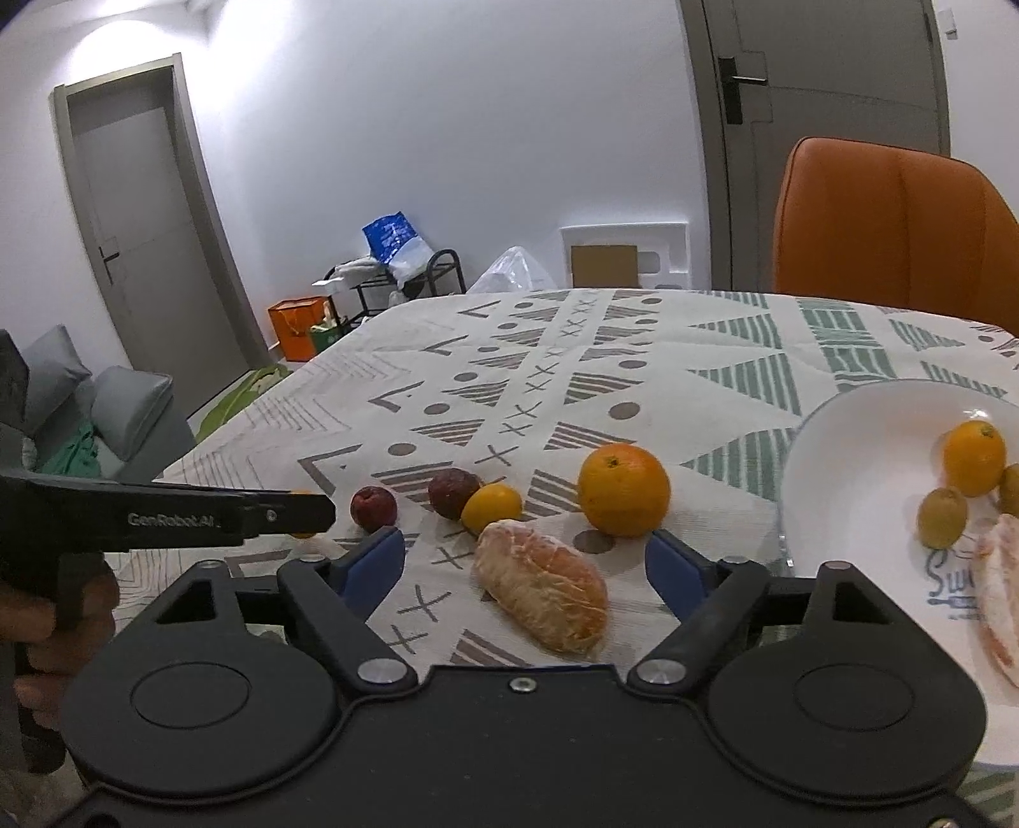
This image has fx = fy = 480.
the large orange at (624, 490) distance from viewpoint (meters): 0.191
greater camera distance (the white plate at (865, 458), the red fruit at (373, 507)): red fruit
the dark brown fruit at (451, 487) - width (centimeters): 2.1
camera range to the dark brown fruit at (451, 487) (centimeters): 22.6
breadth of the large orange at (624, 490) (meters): 0.039
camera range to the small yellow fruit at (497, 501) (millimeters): 213
